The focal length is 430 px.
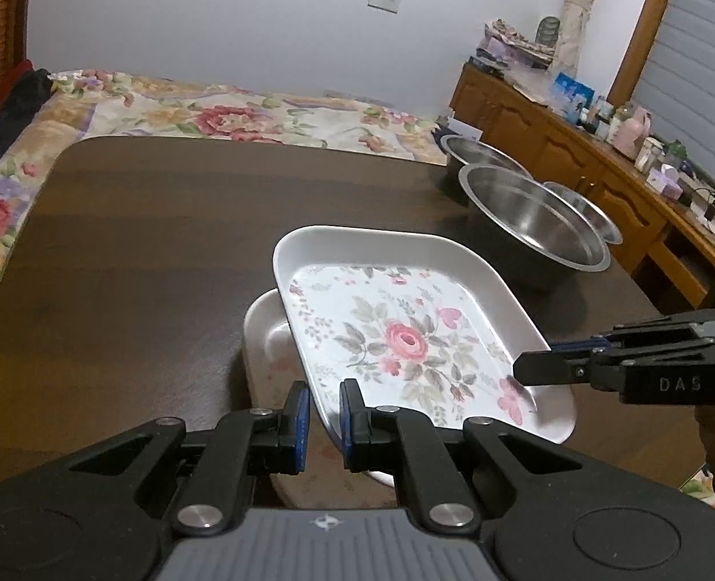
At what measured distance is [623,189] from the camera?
4.254ft

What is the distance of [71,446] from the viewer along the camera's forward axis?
0.529 ft

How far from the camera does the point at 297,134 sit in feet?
3.78

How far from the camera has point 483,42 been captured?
2.01m

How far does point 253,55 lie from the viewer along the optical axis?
71.16 inches

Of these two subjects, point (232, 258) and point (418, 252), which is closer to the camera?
point (418, 252)

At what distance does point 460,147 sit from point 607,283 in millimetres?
253

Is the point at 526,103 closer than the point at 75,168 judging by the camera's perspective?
No

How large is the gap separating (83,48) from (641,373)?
7.427ft

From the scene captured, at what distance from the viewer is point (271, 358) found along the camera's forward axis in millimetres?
219

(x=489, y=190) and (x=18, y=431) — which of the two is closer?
(x=18, y=431)

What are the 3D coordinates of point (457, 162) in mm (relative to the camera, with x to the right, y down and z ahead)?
(118, -150, 477)

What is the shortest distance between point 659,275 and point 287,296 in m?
1.57

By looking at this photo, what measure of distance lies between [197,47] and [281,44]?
410 millimetres

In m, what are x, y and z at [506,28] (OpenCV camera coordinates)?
(0.826, -1.405, 1.887)

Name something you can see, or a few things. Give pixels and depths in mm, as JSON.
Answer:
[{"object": "large steel bowl", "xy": [537, 228], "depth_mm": 442}, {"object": "cluttered wooden sideboard", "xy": [583, 165], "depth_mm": 1468}, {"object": "dark wooden table", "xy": [142, 239], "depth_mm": 279}, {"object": "floral bed cover", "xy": [210, 113], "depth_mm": 1103}]

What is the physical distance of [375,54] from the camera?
6.494ft

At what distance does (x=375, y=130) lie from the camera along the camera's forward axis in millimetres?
1351
